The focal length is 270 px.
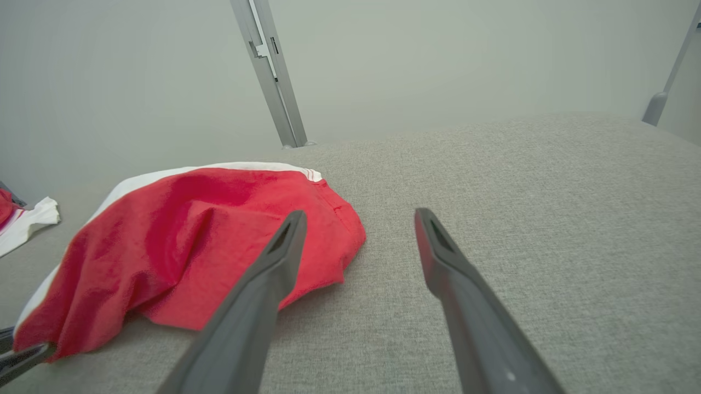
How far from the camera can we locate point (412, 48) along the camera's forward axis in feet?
2.01

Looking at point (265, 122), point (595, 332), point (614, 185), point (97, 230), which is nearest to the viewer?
point (595, 332)

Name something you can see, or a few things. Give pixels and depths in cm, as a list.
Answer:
- garment (181, 241): 17.4 cm

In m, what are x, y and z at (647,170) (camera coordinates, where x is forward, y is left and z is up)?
(0.243, -0.282, 0.025)

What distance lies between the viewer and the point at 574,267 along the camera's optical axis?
0.18m

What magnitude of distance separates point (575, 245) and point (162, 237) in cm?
28.5

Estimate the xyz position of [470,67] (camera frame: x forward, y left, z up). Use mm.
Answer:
(634, -285, 306)

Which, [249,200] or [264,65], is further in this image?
[264,65]

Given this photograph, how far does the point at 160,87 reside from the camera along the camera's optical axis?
66.8 cm

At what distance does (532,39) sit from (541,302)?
67.3 cm

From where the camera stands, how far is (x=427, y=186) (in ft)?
0.88

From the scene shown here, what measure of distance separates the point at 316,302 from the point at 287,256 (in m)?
0.12

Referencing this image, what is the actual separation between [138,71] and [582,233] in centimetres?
89.2

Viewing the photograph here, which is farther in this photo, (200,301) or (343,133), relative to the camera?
(343,133)

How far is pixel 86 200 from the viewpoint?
0.40 m

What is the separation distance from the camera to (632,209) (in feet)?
0.68

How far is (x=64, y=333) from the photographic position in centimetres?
16.5

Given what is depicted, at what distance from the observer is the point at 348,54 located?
2.038ft
